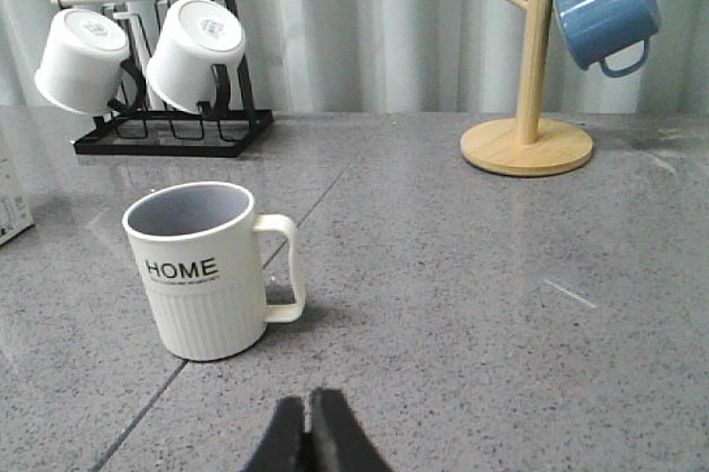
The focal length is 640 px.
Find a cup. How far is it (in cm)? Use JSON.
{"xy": [211, 274], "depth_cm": 36.6}
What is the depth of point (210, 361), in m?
0.409
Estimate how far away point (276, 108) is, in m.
0.858
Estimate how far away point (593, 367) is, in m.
0.358
